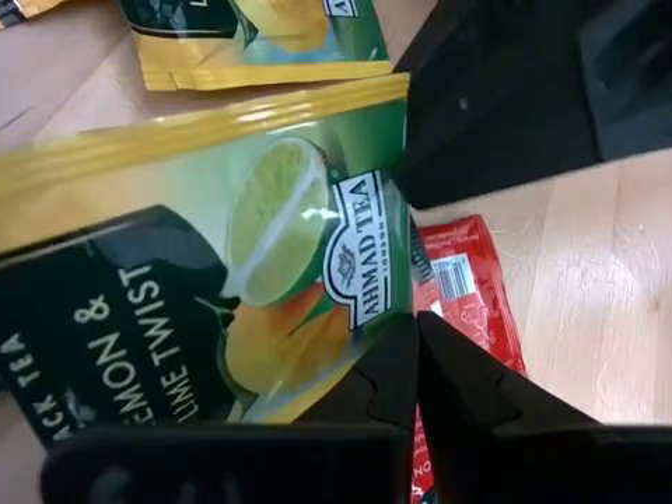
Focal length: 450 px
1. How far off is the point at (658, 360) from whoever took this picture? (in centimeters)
19.1 cm
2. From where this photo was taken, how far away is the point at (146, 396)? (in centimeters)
7.4 cm
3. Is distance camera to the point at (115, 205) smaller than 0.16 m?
yes
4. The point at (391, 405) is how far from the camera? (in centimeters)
6.2 cm
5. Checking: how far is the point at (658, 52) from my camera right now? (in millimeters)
75 mm
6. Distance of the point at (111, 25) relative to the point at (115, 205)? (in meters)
0.045 m
